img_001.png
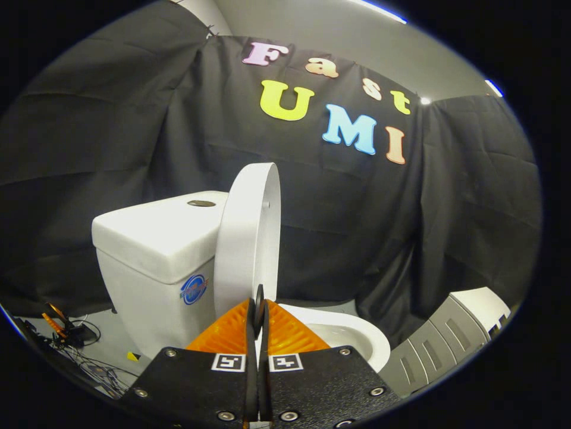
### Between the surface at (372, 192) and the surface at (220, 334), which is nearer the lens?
The surface at (220, 334), it seems.

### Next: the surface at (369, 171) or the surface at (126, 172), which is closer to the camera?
That would be the surface at (126, 172).

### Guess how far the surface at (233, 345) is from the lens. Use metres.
0.076 meters, roughly.

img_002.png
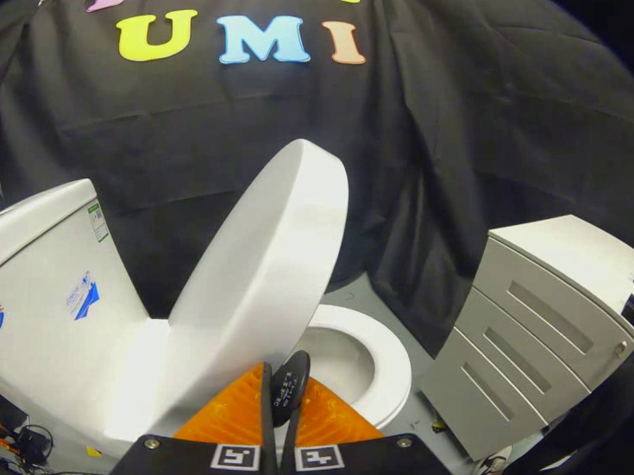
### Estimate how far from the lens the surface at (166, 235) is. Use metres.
About 0.923 meters from the camera.

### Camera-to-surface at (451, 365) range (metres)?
It's roughly 0.532 meters from the lens.

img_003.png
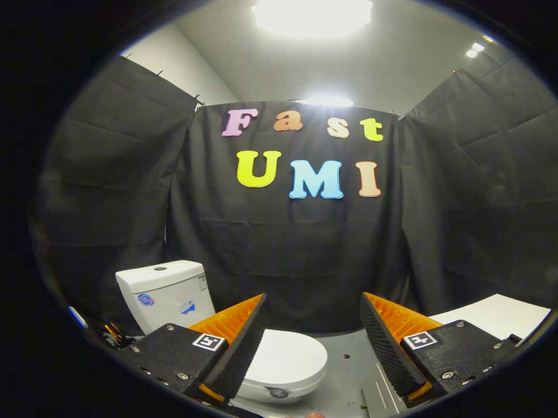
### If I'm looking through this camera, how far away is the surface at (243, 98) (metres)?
Close to 3.448 meters.

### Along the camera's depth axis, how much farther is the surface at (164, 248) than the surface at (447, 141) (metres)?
By about 0.489 meters.

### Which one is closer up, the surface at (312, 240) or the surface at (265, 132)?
I'd say the surface at (312, 240).

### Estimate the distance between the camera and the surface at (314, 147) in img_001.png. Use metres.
Around 1.029 meters.

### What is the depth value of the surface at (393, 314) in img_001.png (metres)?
The camera is 0.955 meters from the surface at (393, 314) in img_001.png.

